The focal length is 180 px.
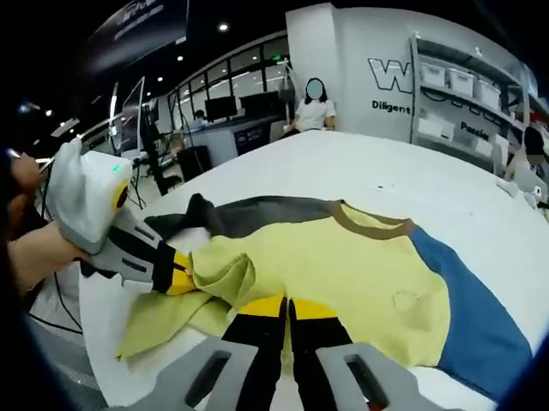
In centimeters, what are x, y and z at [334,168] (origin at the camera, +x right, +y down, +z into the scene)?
(12.7, -11.9, 44.3)

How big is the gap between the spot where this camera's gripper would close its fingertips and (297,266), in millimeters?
75

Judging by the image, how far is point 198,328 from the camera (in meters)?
0.143

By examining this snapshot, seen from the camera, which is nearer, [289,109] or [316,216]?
[316,216]

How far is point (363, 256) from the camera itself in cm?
20.1

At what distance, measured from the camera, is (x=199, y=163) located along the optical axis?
84.23 inches

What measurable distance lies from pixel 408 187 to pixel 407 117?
2215 mm

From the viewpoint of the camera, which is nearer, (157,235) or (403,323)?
(403,323)

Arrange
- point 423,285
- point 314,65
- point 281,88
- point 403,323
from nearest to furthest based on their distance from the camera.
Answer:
1. point 403,323
2. point 423,285
3. point 314,65
4. point 281,88

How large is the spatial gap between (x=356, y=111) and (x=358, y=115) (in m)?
0.059

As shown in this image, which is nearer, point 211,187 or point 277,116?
point 211,187

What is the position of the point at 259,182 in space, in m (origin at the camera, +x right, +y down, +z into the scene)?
(-0.058, -0.073, 0.410)

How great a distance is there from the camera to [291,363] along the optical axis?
11.5 centimetres

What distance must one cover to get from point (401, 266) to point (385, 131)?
2463mm

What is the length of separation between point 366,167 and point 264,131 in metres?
1.932

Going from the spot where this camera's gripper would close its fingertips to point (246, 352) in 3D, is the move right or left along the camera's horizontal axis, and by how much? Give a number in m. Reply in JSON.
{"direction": "left", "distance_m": 0.025}

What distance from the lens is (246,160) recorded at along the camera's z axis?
571 millimetres

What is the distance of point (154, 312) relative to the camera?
0.151m

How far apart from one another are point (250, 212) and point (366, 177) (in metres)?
0.277

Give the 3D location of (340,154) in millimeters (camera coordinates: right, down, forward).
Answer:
(177, -192, 539)

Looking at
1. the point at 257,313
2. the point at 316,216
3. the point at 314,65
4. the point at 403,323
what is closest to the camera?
the point at 257,313

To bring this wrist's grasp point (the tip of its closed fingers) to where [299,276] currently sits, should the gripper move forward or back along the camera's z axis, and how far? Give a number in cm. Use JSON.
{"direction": "forward", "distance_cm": 6.3}

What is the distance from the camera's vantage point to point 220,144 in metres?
1.974

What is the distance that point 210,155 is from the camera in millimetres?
2178

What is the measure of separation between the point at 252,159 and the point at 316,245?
17.07 inches

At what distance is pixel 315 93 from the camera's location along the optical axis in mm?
1767

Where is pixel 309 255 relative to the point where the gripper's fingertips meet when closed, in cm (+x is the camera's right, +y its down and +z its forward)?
(1.8, -0.6, 8.7)
